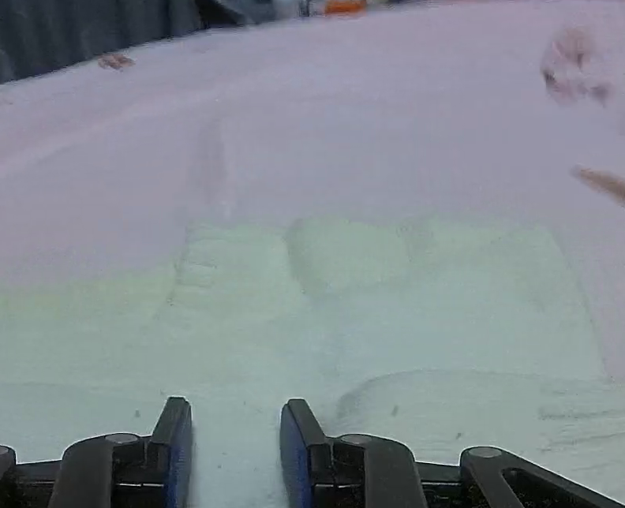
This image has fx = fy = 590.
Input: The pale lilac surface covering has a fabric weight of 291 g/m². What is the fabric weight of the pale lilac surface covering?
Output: 291 g/m²
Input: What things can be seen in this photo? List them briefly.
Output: Gripper jaws, pale green cloth, pinkish-lilac surface, dark folded fabric, small blurry objects
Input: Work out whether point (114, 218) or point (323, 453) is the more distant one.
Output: point (114, 218)
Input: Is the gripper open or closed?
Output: Open
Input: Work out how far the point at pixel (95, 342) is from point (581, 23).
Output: 417 millimetres
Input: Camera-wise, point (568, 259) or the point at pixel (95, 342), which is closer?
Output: the point at pixel (95, 342)
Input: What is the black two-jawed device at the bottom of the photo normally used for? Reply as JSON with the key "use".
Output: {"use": "grasping and holding objects"}
